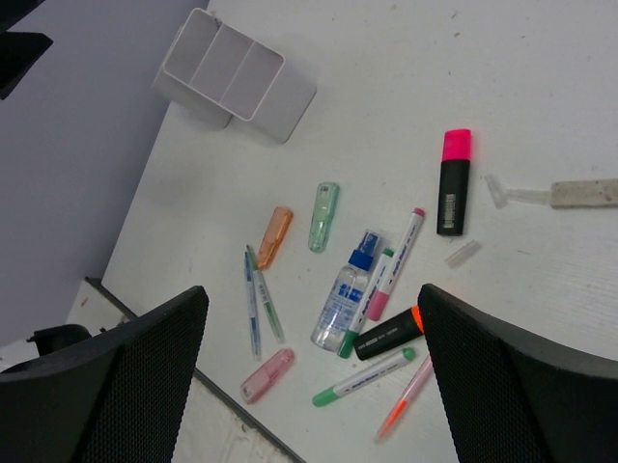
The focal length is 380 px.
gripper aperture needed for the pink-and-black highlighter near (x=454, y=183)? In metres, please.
I'd say 0.026 metres.

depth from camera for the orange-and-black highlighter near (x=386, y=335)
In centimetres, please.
36.1 centimetres.

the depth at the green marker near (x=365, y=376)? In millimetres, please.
Close to 369 millimetres.

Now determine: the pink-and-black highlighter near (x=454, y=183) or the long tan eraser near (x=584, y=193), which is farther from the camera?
It's the pink-and-black highlighter.

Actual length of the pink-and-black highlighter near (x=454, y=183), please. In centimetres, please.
That's around 10.6 centimetres.

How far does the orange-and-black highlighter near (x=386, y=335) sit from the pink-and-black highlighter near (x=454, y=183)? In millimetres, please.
The distance is about 157 millimetres.

